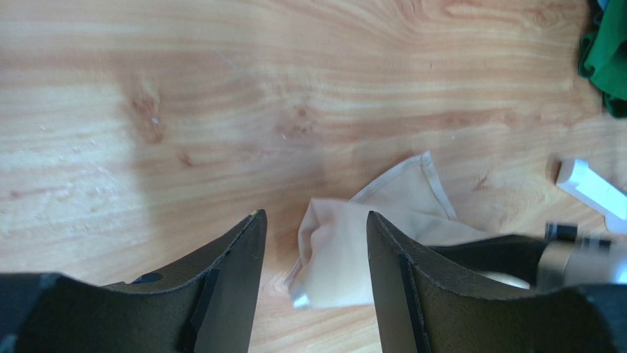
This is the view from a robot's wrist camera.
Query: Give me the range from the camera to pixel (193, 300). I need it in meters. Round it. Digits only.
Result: 0.06
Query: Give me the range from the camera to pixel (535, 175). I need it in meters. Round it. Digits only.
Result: 0.34
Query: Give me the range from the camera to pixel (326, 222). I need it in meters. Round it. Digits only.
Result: 0.21
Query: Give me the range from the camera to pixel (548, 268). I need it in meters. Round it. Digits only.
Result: 0.14
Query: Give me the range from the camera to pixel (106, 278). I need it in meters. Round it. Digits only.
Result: 0.17
